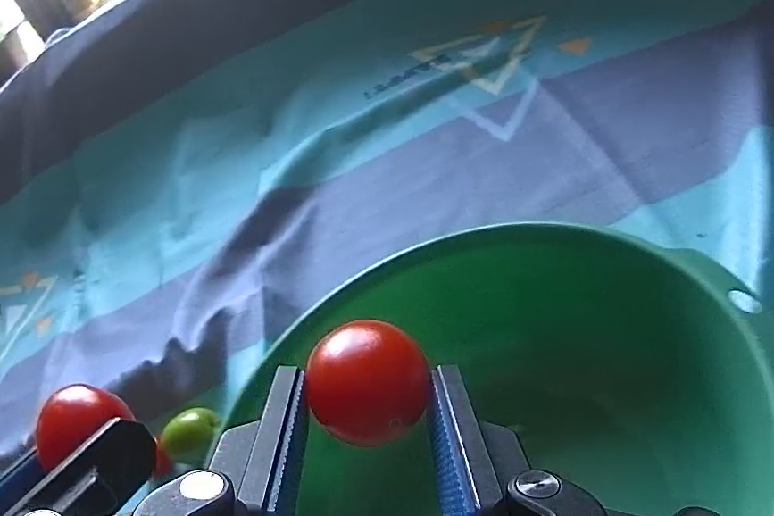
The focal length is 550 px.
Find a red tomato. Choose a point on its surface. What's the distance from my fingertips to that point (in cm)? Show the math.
Where the fingertips would meet: at (372, 393), depth ≈ 12.9 cm
Red tomato: at (368, 378), depth ≈ 11.0 cm
Ahead = object depth − fingertip depth = 11.0 − 12.9 = -1.9 cm
Right of the fingertips ≈ -0.1 cm
Down from the fingertips ≈ -0.8 cm
Straight-line distance = √(ahead² + right² + down²) = √((-1.9)² + (-0.1)² + (-0.8)²) = 2.1 cm
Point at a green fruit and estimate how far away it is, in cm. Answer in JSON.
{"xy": [189, 431], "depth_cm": 29.1}
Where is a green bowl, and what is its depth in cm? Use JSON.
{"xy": [636, 367], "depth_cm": 20.5}
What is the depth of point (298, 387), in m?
0.110
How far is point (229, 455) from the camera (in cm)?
8.8
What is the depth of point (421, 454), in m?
0.247
